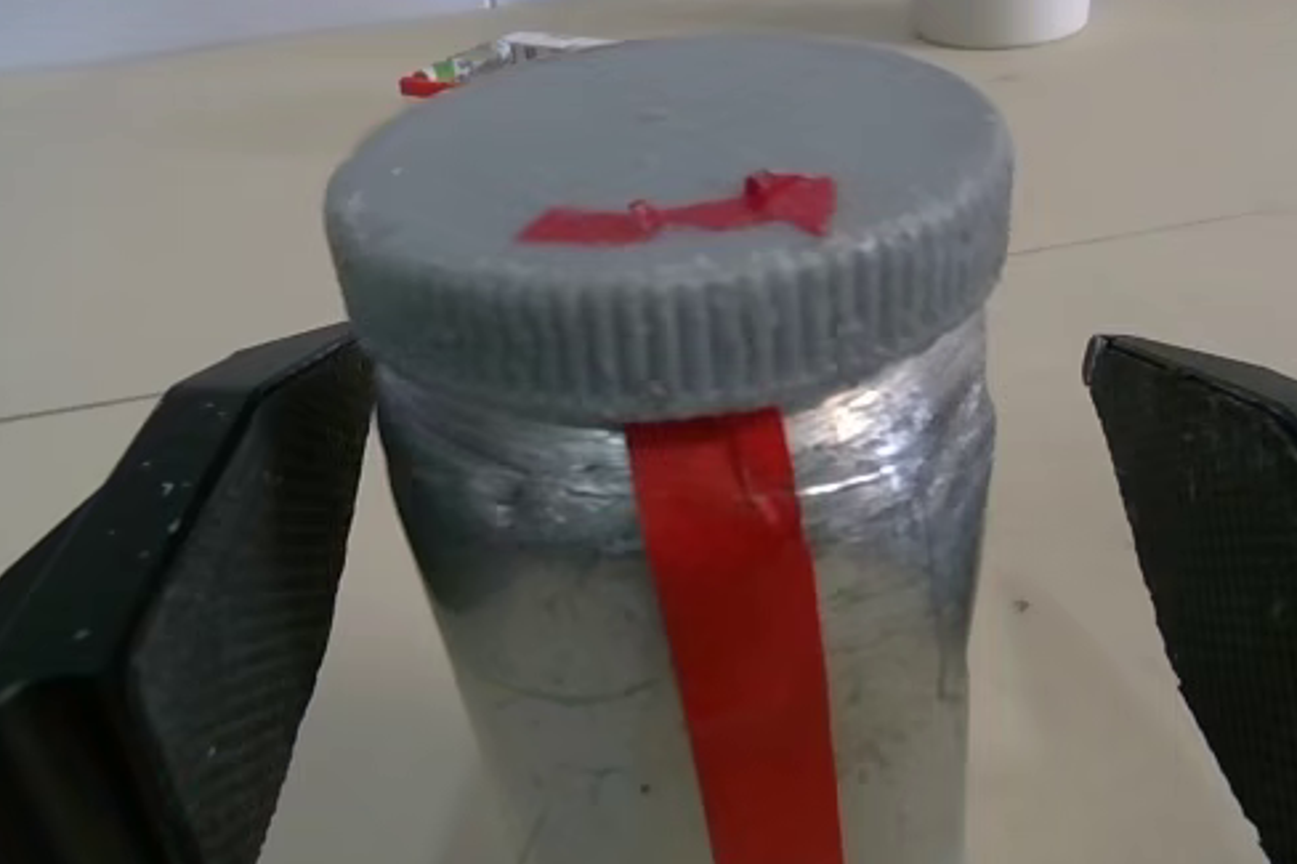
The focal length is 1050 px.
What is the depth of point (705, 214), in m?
0.06
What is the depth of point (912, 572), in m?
0.07
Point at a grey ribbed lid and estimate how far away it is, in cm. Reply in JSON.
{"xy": [681, 323], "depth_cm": 5.7}
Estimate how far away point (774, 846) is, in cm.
7.4
